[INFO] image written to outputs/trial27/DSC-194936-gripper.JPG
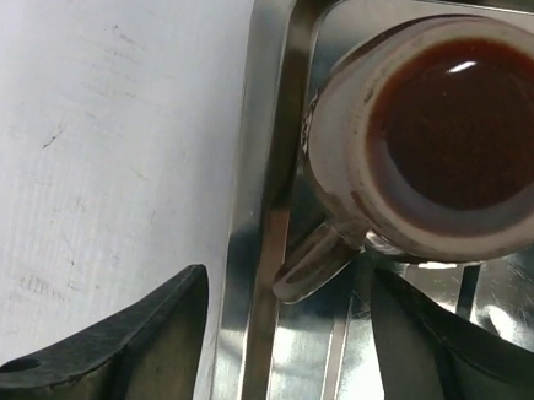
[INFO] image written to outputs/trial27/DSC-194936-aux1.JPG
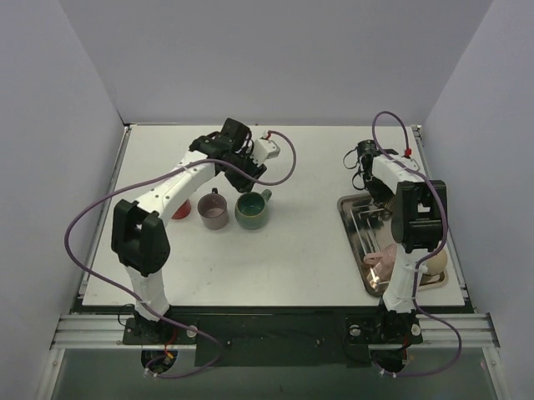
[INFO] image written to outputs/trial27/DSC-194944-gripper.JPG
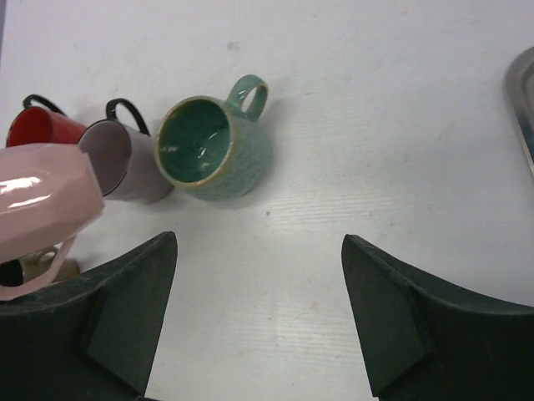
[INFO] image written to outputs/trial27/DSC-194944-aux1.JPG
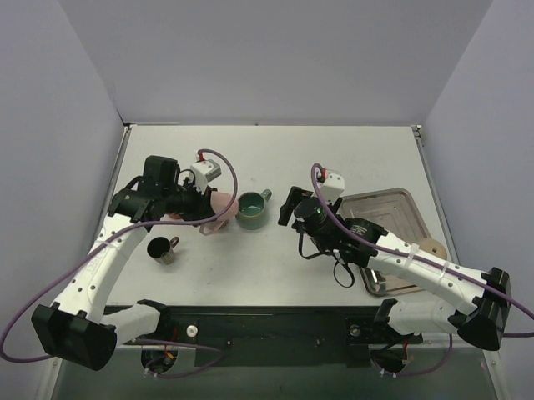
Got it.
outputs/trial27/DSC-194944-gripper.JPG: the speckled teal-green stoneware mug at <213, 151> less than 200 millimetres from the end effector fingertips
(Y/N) N
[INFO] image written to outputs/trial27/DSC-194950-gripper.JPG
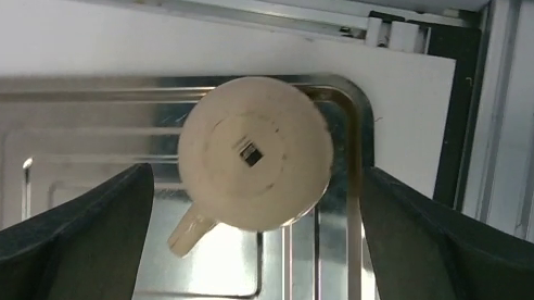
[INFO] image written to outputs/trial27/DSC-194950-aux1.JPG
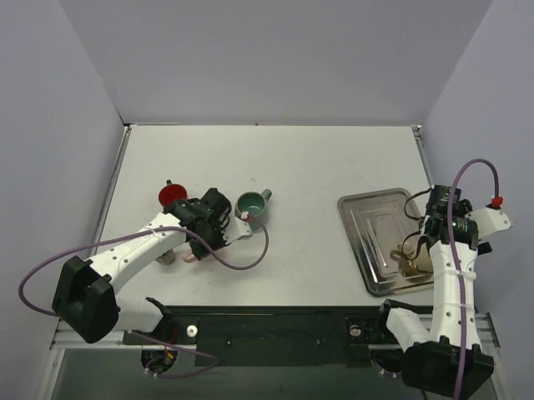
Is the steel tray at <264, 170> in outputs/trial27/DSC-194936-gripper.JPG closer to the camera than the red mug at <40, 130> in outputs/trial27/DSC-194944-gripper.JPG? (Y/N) Y
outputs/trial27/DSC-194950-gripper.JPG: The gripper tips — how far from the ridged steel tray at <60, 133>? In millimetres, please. 258
